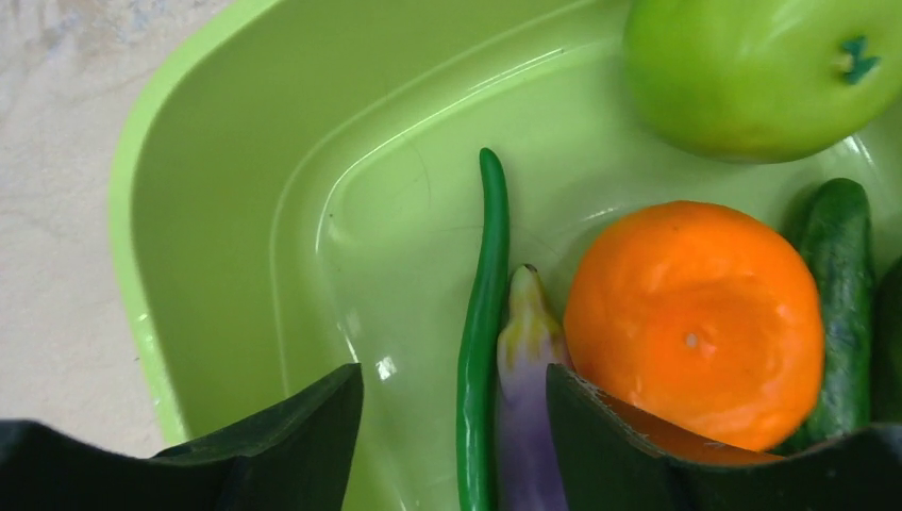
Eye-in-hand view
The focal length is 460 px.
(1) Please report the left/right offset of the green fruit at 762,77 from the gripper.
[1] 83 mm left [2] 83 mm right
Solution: 2
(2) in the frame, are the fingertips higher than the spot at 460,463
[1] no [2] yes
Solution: 2
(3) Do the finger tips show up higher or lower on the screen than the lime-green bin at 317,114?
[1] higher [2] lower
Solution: 2
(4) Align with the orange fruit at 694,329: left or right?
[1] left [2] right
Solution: 2
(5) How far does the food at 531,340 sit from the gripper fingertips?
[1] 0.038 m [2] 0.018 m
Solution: 1
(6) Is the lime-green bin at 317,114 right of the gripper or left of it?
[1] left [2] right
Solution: 1
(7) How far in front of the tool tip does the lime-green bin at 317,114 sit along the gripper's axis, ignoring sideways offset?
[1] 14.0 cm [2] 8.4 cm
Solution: 2
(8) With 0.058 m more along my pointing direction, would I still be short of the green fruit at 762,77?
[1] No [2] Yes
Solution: 1
